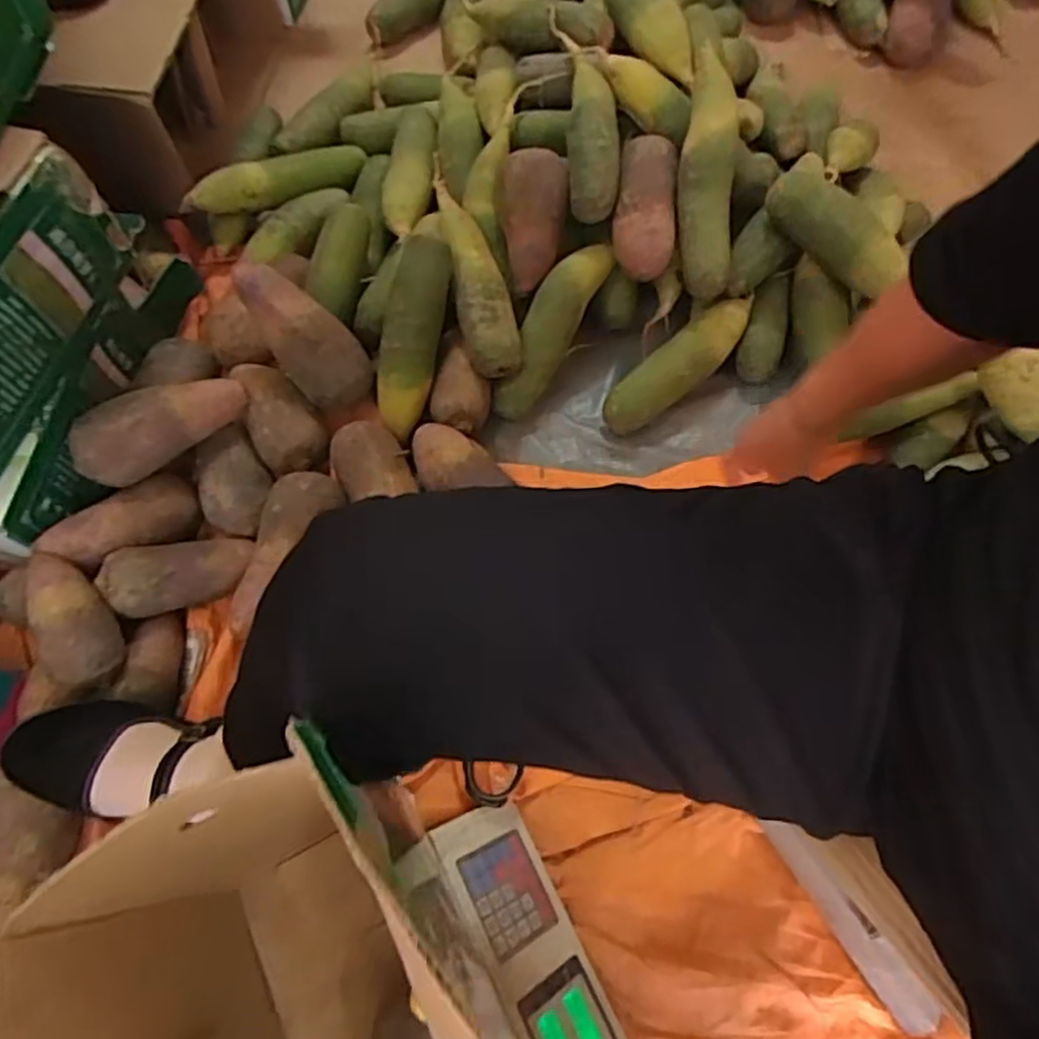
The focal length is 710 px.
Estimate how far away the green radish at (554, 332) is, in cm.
74.9
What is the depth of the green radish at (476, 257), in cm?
73.6
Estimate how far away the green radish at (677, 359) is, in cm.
76.1
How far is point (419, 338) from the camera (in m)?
0.678
